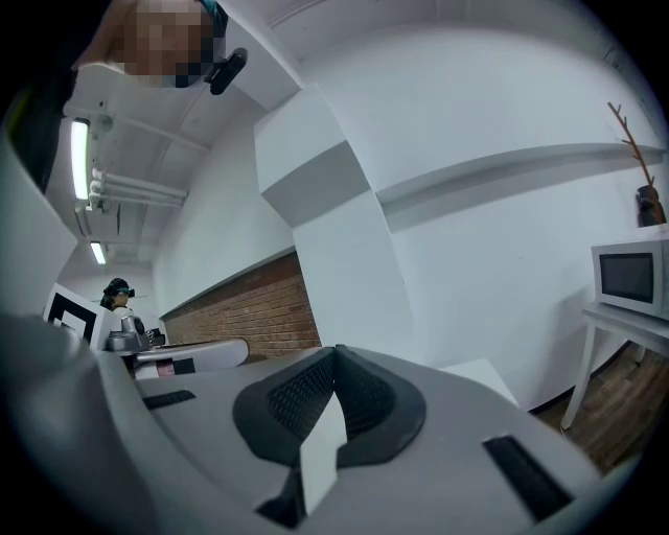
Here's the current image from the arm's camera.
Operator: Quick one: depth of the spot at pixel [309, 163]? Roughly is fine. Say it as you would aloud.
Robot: forty-nine centimetres
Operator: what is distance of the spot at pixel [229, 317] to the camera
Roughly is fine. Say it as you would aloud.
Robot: one hundred twenty-four centimetres
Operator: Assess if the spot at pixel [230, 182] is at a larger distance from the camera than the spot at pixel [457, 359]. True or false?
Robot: true
